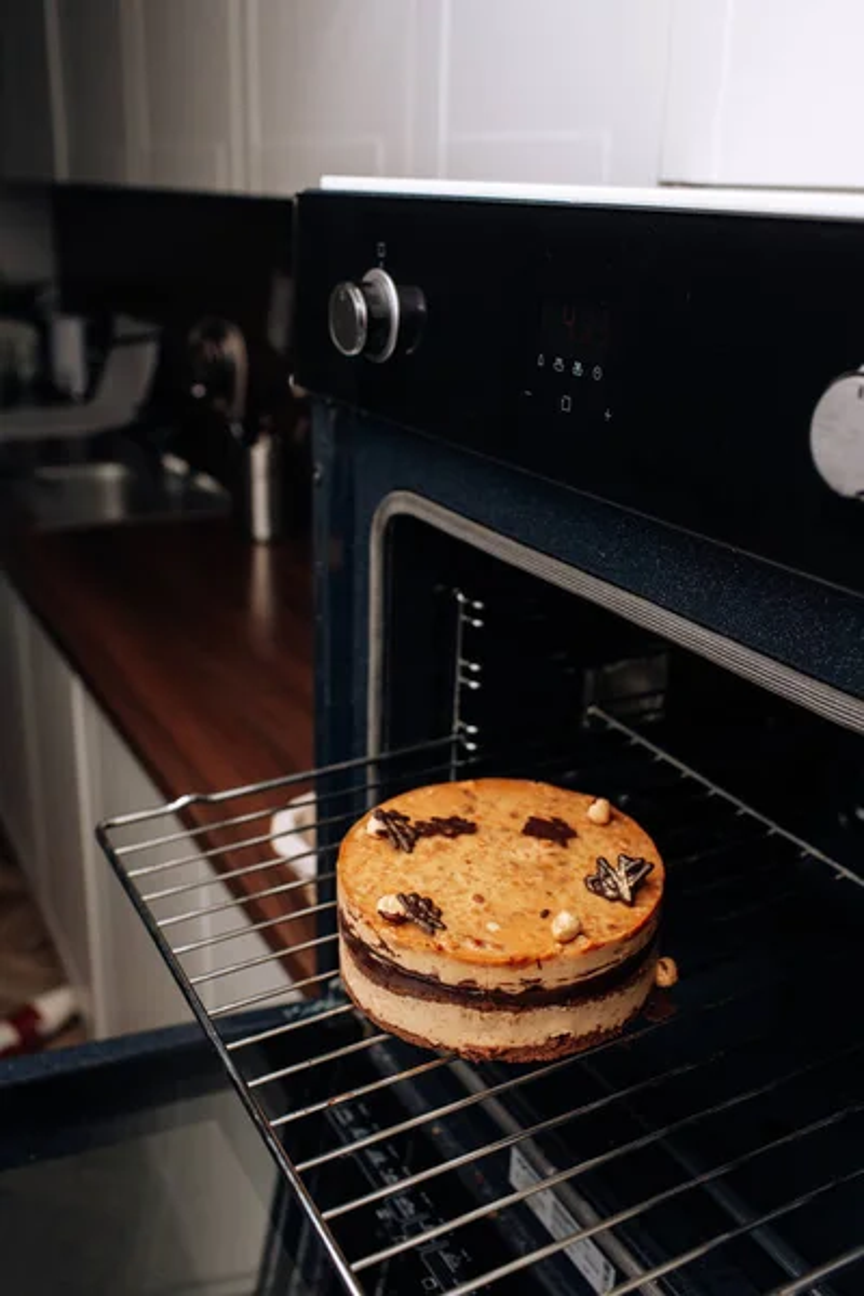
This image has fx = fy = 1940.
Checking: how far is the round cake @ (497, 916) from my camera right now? 1.014 metres
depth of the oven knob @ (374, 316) 1.104 metres
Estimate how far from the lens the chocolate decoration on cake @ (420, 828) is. 1.089 metres
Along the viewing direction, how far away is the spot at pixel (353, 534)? 1.226 metres
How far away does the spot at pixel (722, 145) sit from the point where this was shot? 1.074 metres
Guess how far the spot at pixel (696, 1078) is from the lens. 1.112 metres
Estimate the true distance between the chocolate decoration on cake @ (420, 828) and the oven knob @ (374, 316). 0.292 metres
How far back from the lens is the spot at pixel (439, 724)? 1.270 metres
